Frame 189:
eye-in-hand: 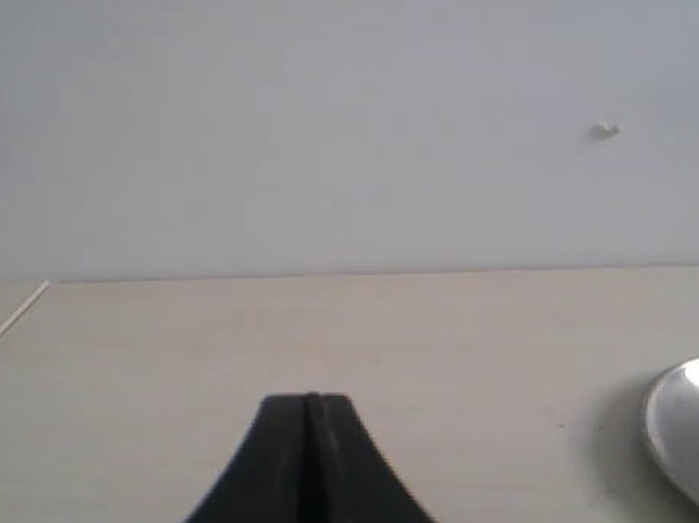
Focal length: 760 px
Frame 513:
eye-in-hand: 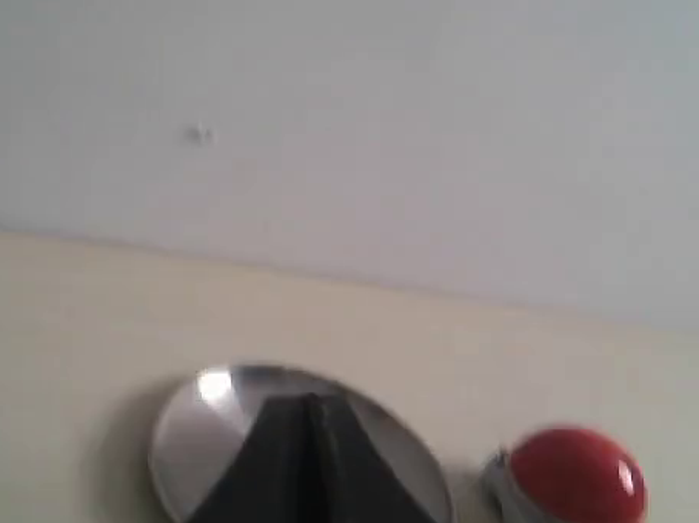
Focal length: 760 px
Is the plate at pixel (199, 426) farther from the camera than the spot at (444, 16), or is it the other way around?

spot at (444, 16)

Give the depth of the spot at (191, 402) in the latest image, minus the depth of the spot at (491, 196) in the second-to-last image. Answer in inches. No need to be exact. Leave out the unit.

-7

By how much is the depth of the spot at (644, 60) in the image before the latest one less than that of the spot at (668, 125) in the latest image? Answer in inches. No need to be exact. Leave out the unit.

5

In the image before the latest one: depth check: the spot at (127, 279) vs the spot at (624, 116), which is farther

spot at (127, 279)

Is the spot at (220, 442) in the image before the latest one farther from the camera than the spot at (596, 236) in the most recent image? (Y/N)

N

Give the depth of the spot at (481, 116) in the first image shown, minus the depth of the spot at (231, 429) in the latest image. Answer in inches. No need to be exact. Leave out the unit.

5

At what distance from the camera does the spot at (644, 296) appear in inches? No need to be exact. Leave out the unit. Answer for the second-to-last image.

25

